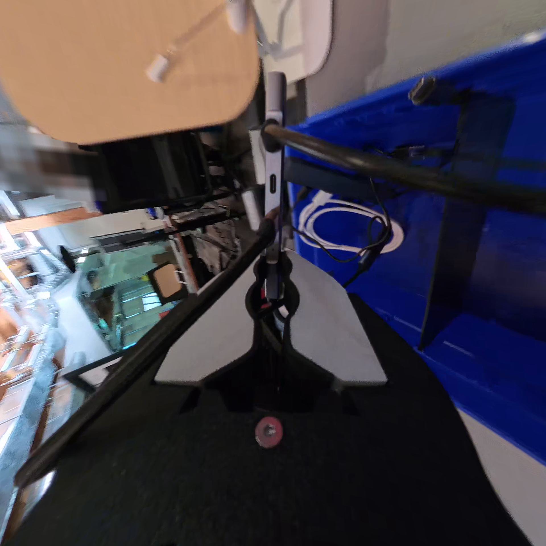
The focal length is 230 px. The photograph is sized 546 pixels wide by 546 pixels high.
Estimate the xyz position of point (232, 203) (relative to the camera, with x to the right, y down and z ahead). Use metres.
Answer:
(-0.426, -0.729, 2.393)

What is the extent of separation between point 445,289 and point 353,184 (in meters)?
0.123

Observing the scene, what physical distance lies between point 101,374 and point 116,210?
38.30 inches

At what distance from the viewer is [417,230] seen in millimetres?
250

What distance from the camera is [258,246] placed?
91 millimetres

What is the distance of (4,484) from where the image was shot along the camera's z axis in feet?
7.011

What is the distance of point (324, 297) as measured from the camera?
0.302ft

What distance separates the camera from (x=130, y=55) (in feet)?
0.665

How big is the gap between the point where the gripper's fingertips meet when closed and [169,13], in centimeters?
22.9

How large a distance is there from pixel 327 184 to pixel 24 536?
23.2cm

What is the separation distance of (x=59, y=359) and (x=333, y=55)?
623.1 cm

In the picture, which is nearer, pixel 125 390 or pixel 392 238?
pixel 125 390

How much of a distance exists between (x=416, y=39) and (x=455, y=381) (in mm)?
289

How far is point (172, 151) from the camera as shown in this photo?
140.8 cm

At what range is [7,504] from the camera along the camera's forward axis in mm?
2091

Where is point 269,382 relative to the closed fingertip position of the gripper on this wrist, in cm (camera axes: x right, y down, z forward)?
(-1.1, 42.3, 72.2)

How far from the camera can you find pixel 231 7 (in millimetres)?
178

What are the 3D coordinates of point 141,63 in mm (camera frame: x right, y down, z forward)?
(-118, -188, 205)

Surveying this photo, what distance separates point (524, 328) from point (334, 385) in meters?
0.248

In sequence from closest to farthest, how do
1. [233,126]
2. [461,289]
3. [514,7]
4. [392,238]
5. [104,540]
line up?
[104,540] → [514,7] → [461,289] → [392,238] → [233,126]

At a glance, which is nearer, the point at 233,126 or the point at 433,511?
the point at 433,511

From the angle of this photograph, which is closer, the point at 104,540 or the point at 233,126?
the point at 104,540

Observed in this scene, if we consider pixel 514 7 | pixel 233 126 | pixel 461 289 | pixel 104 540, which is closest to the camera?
pixel 104 540

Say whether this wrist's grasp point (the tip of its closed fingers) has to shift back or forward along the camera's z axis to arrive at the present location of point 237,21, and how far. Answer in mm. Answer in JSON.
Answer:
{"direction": "forward", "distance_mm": 45}

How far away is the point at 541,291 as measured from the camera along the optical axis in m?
0.184

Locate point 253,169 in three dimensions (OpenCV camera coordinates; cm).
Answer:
(-15.7, -82.5, 181.9)

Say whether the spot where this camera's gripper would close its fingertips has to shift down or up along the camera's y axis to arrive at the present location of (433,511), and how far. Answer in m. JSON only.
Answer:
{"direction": "down", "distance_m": 0.051}
